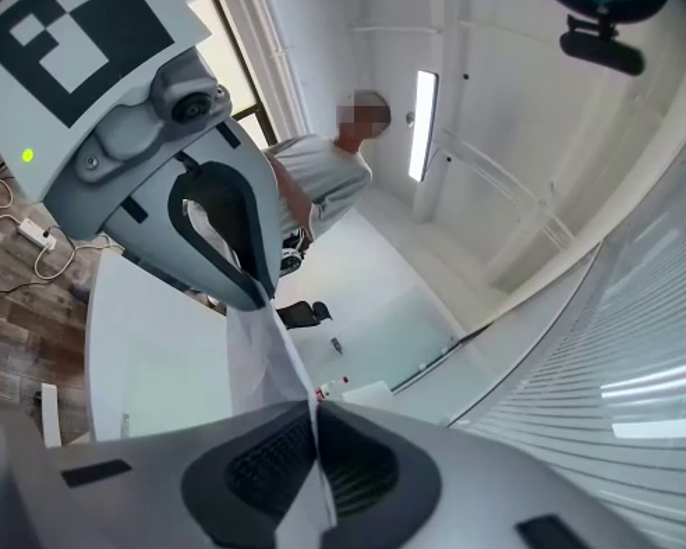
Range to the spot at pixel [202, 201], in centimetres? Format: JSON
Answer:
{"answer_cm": 11.8}
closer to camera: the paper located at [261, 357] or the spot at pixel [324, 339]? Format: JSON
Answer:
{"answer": "paper located at [261, 357]"}
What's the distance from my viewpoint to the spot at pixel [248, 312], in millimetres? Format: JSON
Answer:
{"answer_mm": 124}
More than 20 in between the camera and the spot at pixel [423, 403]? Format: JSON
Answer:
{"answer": true}
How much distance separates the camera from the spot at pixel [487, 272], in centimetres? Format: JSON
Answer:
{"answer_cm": 220.3}
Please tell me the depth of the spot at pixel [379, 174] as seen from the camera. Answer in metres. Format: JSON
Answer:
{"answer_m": 3.119}
